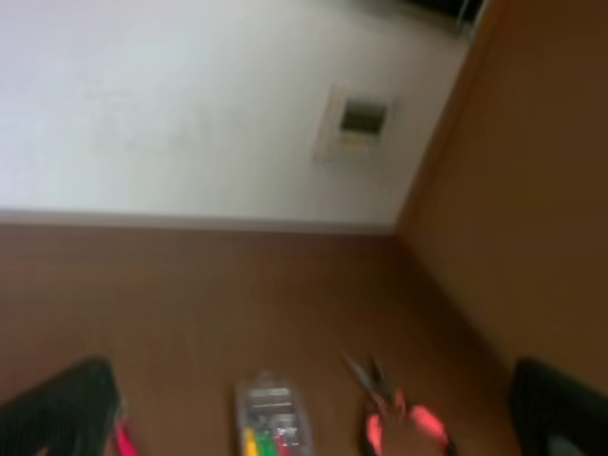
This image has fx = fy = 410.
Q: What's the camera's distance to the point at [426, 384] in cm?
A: About 53.9 centimetres.
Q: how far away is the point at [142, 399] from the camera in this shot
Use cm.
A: About 41.9 centimetres.
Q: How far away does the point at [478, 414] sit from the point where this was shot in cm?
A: About 51.8 centimetres.
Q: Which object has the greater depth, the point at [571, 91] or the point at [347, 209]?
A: The point at [347, 209].
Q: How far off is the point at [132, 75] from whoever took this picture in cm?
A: About 54.9 centimetres.
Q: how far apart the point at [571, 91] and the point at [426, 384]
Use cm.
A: About 43.6 centimetres.
